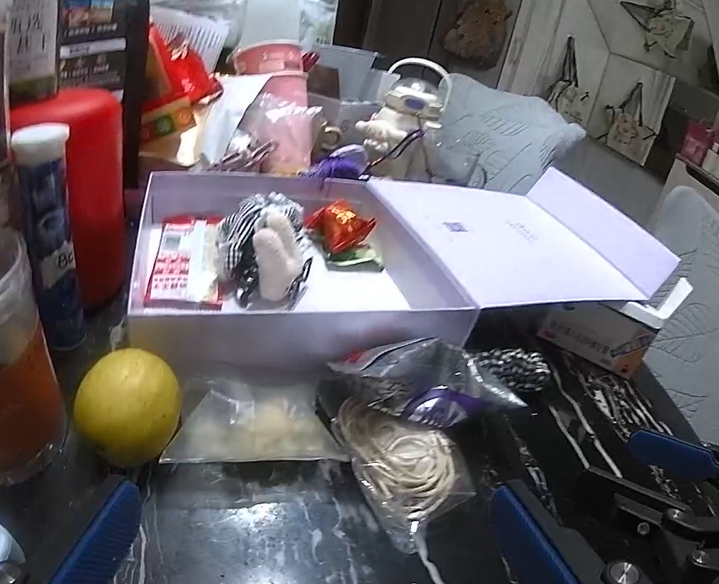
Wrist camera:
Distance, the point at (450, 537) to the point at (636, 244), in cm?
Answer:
approximately 36.3 centimeters
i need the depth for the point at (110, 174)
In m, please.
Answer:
approximately 0.256 meters
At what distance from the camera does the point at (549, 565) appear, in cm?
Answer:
approximately 7.3 centimeters
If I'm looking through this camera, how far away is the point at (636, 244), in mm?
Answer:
approximately 398 millimeters
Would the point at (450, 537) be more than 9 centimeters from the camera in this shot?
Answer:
yes
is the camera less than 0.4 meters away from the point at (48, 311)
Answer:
yes
